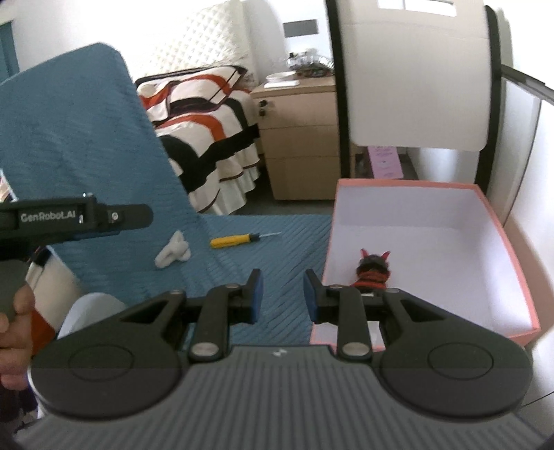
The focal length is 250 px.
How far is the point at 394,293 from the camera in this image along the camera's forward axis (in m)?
0.085

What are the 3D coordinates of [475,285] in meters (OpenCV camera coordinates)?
(0.353, 0.128, 0.365)

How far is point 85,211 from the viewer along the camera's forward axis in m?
0.114

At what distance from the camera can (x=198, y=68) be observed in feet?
3.703

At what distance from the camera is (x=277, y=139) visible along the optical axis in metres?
1.050

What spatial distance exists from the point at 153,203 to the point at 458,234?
0.671 m

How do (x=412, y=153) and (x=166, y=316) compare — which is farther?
(x=412, y=153)

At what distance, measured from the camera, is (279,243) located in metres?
0.542

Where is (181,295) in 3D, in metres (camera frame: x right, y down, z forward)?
(-0.036, 0.029, 0.085)

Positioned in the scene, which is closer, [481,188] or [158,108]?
[481,188]

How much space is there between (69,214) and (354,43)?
0.454 metres

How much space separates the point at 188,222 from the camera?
2.067 feet

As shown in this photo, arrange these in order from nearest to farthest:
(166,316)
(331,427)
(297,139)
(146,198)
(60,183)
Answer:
(331,427) → (166,316) → (60,183) → (146,198) → (297,139)

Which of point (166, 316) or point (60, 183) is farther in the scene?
point (60, 183)

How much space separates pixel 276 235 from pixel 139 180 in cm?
32.2

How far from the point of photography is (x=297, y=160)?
1.100 meters

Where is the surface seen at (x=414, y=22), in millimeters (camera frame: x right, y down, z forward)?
(226, -329, 307)

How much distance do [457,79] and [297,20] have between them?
1.029 m

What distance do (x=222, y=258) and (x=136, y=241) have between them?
0.189m

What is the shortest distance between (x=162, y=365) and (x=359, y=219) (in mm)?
521

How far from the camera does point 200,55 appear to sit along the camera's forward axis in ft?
3.619

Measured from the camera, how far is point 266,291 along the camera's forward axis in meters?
0.454

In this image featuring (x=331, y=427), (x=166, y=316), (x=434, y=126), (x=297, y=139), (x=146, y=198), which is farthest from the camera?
(x=297, y=139)
